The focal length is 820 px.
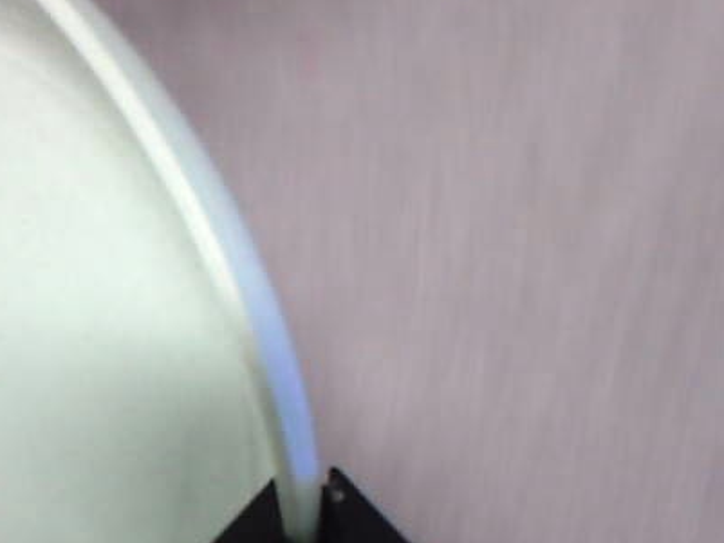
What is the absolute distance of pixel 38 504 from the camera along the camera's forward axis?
17.1 cm

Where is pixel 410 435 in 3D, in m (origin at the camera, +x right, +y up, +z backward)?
(0.017, -0.059, -0.291)

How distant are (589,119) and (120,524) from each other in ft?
0.809

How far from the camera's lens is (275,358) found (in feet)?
0.390

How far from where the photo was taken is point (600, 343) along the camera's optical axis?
28.8cm

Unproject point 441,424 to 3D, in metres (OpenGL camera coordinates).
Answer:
(0.028, -0.054, -0.289)

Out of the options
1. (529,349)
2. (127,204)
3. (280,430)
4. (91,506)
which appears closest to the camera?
(280,430)

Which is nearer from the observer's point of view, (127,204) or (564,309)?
(127,204)

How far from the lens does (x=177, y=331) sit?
14.1cm

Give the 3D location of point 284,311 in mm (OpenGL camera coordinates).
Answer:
(-32, -16, -333)

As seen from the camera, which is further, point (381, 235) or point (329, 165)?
point (329, 165)

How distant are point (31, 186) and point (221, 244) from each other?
0.167ft

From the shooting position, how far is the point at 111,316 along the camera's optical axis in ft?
0.484

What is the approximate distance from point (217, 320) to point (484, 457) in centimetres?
16.7

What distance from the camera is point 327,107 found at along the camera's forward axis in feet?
1.249

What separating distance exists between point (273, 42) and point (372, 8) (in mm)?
51

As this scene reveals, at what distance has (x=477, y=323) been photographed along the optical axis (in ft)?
0.997

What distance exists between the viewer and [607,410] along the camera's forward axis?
27.6 centimetres

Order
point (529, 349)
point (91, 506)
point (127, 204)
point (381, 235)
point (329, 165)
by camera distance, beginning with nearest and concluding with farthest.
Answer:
point (127, 204), point (91, 506), point (529, 349), point (381, 235), point (329, 165)

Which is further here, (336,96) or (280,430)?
(336,96)

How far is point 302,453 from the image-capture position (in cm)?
11.9

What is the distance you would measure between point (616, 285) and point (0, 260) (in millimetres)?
212

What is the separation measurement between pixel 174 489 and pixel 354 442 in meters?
0.150
